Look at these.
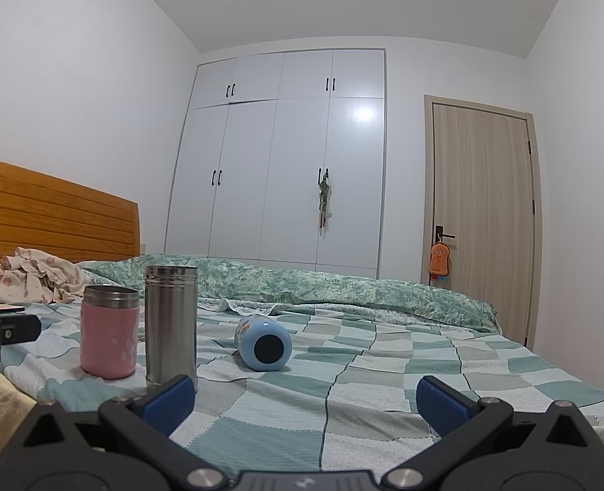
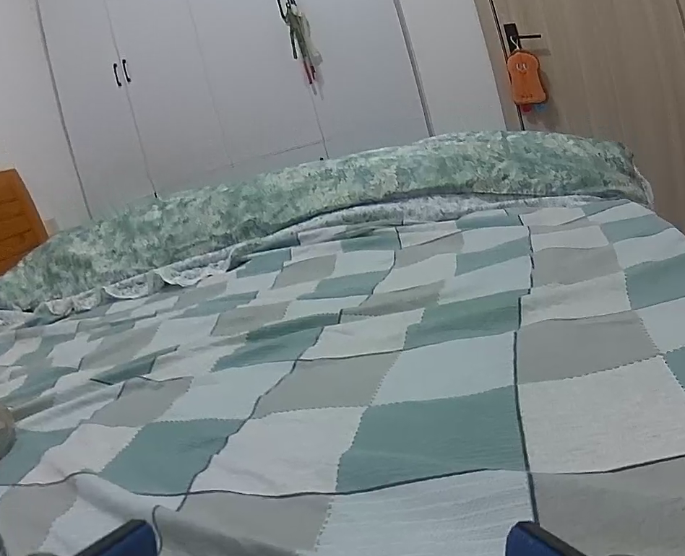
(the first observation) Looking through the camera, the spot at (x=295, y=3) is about 7.4ft away.
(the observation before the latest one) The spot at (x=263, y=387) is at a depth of 1.2ft.
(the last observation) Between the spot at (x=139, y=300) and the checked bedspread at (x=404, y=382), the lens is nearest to the checked bedspread at (x=404, y=382).
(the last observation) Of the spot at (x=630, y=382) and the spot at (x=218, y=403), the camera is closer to the spot at (x=630, y=382).
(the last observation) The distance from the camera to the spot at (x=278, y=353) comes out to 1.7ft.
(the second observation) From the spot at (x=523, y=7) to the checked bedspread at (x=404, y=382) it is 6.7ft.
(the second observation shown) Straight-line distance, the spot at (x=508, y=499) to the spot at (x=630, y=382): 0.4ft.
